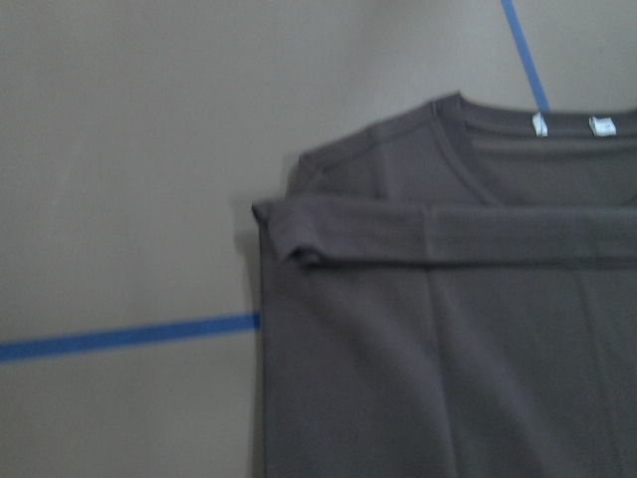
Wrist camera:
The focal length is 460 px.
camera range to the spot at pixel (591, 134)	0.34 meters
the spot at pixel (242, 273) or the spot at pixel (503, 137) farther away	the spot at pixel (503, 137)
d(the spot at pixel (591, 134), the spot at pixel (486, 268))	0.15 meters
the spot at pixel (40, 128) range from camera	0.27 meters
depth difference (the spot at pixel (486, 268) farther than the spot at pixel (109, 462))	0.07 meters
the spot at pixel (310, 158) depth (from camera)	0.30 meters
3D dist the spot at pixel (242, 273) to the spot at pixel (40, 128)	0.15 meters
